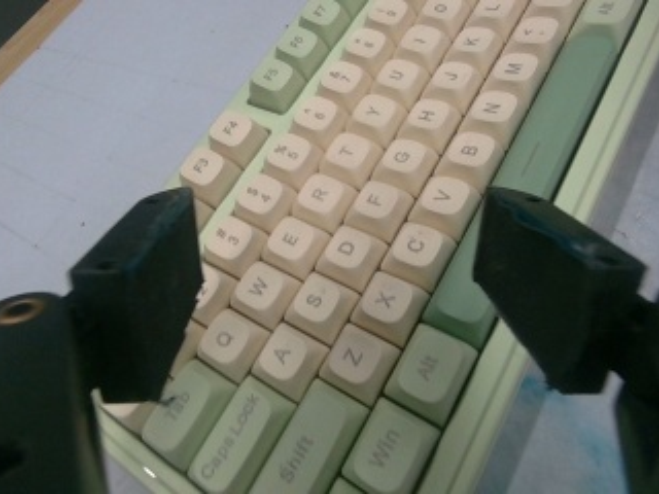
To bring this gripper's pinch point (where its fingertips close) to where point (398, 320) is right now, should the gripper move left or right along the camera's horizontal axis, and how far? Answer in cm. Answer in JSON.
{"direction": "right", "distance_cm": 1.8}

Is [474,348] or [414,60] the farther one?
[414,60]

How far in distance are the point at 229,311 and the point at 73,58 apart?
266 millimetres

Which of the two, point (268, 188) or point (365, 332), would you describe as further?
point (268, 188)

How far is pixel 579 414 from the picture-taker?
0.129m

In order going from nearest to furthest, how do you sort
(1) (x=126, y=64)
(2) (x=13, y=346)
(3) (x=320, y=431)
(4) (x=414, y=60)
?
(2) (x=13, y=346), (3) (x=320, y=431), (4) (x=414, y=60), (1) (x=126, y=64)

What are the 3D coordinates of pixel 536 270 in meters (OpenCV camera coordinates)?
(0.039, 0.005, 0.086)

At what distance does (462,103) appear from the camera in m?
0.158

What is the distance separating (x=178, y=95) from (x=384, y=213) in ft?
0.553

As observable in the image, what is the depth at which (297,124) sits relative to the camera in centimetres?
16.4

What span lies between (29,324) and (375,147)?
0.119 m

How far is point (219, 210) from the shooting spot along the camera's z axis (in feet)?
0.531

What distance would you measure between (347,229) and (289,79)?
7.2 cm

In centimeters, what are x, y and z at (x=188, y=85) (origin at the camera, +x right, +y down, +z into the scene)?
(-8.1, -9.3, 25.4)

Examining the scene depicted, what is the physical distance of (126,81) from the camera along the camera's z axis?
27.3 centimetres

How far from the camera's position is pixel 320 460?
0.373ft

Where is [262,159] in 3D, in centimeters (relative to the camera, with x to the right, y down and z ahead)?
(-2.5, -3.3, 16.8)

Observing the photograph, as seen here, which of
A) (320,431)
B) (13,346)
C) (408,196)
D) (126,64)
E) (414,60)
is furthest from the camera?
(126,64)

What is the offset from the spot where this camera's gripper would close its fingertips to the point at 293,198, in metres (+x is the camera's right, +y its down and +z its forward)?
(-0.014, -0.012, 0.048)

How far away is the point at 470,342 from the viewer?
123mm

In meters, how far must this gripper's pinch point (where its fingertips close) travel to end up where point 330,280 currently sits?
0.032

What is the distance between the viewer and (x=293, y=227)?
0.148 metres

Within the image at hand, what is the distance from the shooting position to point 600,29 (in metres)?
0.157

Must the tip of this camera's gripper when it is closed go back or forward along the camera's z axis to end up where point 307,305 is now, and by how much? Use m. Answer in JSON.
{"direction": "forward", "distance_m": 0.026}

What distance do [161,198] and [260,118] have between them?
0.091 meters

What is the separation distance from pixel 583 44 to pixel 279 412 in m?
0.157

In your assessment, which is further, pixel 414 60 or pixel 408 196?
pixel 414 60
